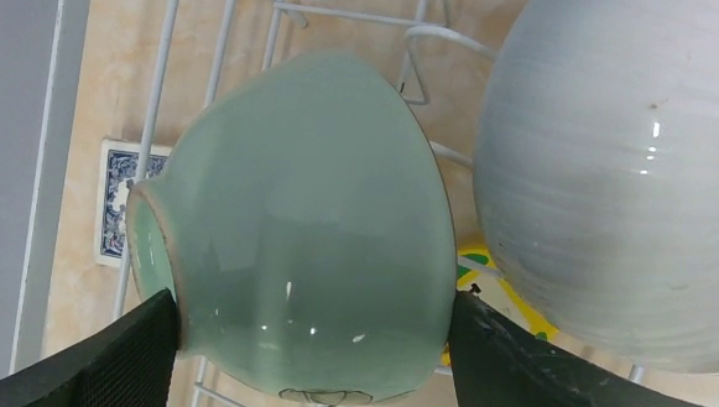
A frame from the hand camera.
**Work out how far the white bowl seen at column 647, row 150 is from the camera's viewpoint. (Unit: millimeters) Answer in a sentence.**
From the look of it, the white bowl seen at column 647, row 150 is 104 millimetres from the camera.

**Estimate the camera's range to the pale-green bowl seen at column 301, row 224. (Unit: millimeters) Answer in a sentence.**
Relative to the camera, the pale-green bowl seen at column 301, row 224 sits at a depth of 133 millimetres.

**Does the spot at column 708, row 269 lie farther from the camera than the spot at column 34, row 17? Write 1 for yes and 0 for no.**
0

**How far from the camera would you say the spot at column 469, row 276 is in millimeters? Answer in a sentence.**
In camera coordinates, the spot at column 469, row 276 has a depth of 215 millimetres.

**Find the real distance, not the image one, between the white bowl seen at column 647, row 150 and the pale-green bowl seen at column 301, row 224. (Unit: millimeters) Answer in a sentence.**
The real-world distance between the white bowl seen at column 647, row 150 and the pale-green bowl seen at column 301, row 224 is approximately 75 millimetres.

